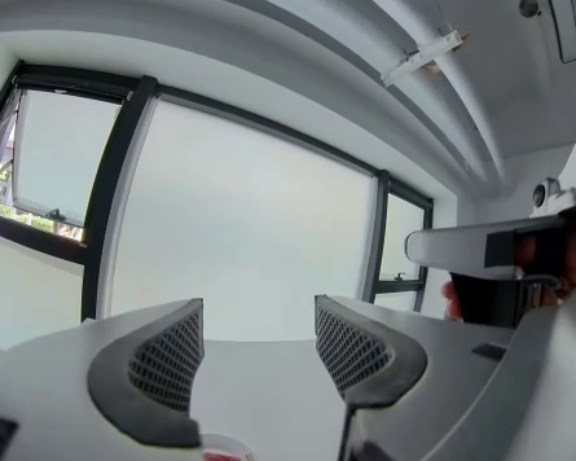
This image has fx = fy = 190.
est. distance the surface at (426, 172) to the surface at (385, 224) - 49 cm
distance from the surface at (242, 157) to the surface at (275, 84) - 40 cm
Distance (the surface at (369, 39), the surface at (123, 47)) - 99 cm
